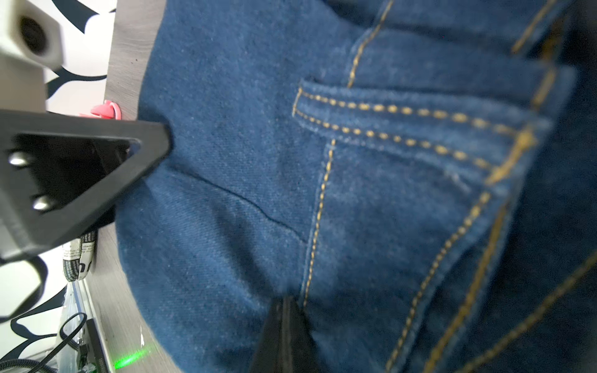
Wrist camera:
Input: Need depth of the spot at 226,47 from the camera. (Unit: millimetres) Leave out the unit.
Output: 95
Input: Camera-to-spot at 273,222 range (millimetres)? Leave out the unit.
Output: 94
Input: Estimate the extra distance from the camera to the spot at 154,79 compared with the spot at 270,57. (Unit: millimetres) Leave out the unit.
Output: 39
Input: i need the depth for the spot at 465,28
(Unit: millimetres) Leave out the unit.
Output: 51
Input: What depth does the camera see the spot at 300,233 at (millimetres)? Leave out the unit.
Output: 89
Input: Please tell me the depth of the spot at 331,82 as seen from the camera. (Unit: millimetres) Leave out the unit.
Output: 68
